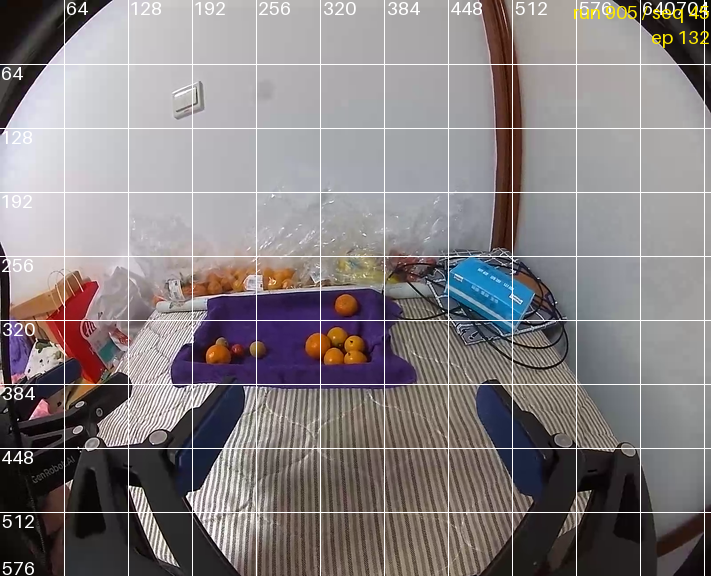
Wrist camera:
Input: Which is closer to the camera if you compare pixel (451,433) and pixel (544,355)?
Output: Pixel (451,433), I think.
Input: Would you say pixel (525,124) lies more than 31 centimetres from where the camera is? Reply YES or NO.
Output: YES
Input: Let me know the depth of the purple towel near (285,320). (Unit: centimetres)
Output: The camera is 52 centimetres from the purple towel near (285,320).
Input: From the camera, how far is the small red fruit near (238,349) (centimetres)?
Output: Close to 43 centimetres.
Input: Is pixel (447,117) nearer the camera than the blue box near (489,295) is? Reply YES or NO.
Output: NO
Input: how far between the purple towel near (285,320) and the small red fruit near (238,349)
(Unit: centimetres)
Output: Looks like 12 centimetres.
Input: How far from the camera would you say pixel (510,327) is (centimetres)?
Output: It's 43 centimetres away.
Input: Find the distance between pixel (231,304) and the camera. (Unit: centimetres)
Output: I'd say 54 centimetres.
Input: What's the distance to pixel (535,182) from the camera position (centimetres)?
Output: Close to 51 centimetres.
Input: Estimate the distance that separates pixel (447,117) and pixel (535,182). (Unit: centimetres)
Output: About 27 centimetres apart.
